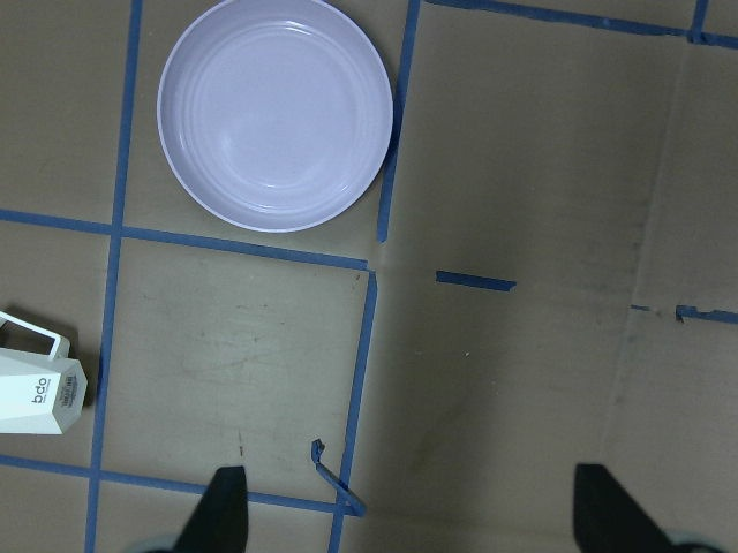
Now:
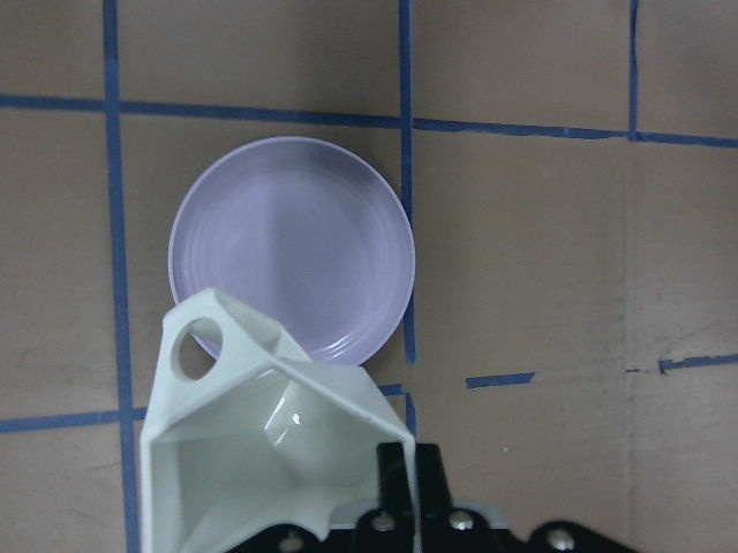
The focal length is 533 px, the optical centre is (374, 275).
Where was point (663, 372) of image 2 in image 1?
[680, 319]
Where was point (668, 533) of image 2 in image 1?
[649, 499]
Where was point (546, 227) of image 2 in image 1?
[559, 127]
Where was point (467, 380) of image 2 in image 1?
[438, 273]
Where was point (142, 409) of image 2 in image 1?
[130, 228]
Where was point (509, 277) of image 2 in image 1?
[504, 174]
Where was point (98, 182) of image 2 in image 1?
[118, 19]
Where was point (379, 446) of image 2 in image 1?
on the gripper
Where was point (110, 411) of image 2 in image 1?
[104, 224]
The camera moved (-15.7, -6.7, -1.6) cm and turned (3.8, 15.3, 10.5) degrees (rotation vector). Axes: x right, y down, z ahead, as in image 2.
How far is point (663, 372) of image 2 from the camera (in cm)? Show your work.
Same point in image 1: (680, 319)
Lens distortion: small
With the camera's turn undone = (680, 319) rotated by (-3.8, -15.3, -10.5) degrees = (519, 310)
Disparity in x = 519 - 663 = -144 px
Pixels from centre = 519 - 374 = 145 px
Depth = (focal length * move right - pixels from centre * move ahead) / disparity = (533 * (-15.7) - 145 * (-1.6)) / (-144) = (-8368.1 - (-232)) / (-144) = -8136.1 / (-144) = 56.5 cm
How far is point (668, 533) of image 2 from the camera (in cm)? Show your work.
Same point in image 1: (649, 499)
Lens distortion: small
With the camera's turn undone = (649, 499) rotated by (-3.8, -15.3, -10.5) degrees = (528, 478)
Disparity in x = 528 - 668 = -140 px
Pixels from centre = 528 - 374 = 154 px
Depth = (focal length * move right - pixels from centre * move ahead) / disparity = (533 * (-15.7) - 154 * (-1.6)) / (-140) = (-8368.1 - (-246.4)) / (-140) = -8121.7 / (-140) = 58.0 cm
